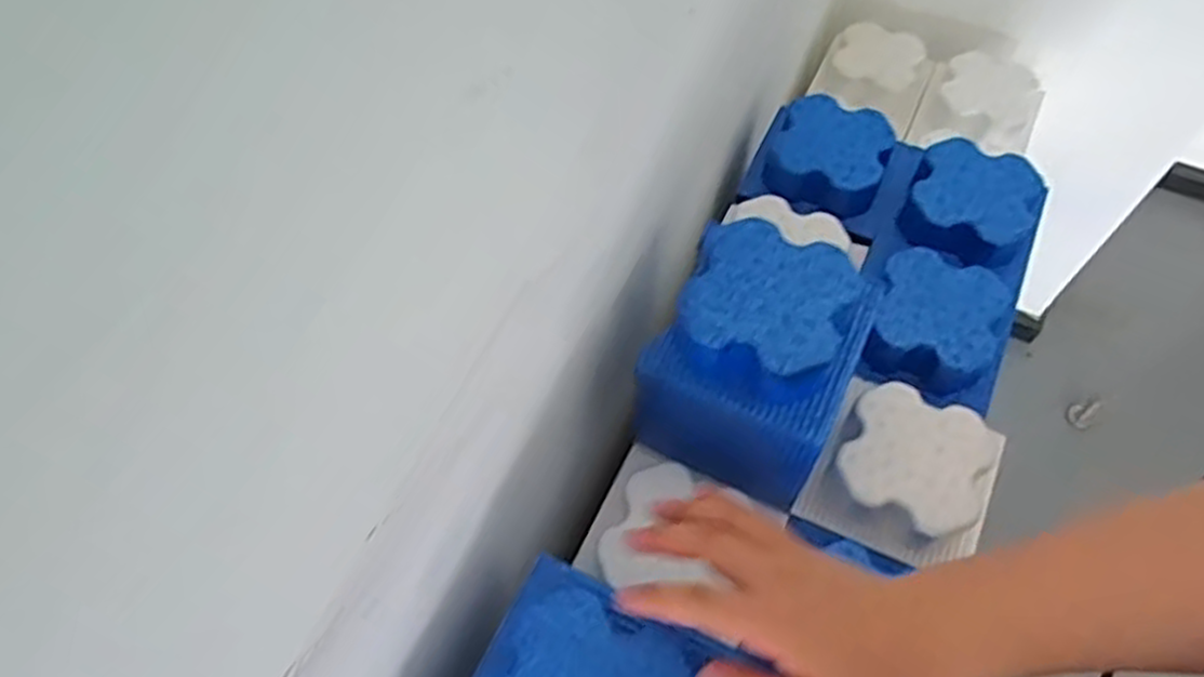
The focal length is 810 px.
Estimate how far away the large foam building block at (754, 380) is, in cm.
65.0
